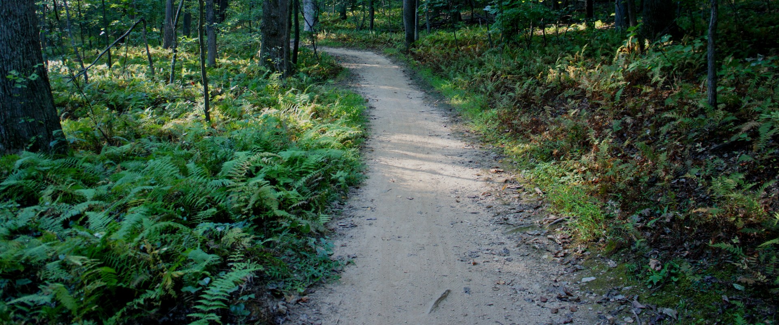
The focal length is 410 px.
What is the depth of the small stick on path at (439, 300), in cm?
468.4
